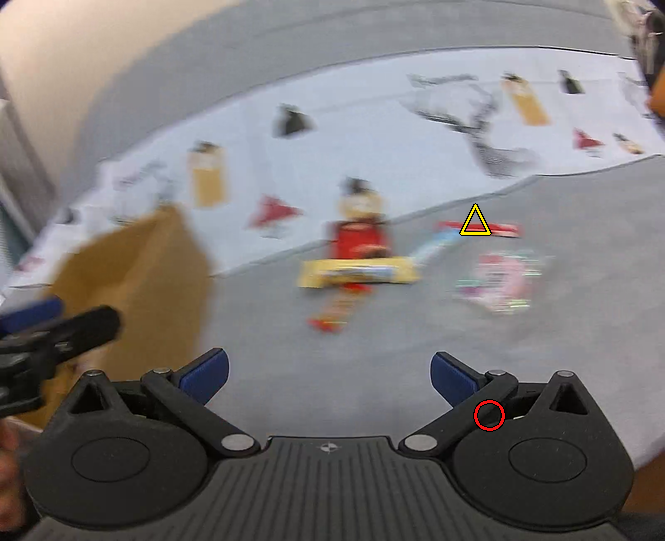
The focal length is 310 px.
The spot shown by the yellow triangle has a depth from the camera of 15.1 in.
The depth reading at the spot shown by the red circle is 2.7 in.
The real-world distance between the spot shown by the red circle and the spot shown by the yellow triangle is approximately 14.5 in.
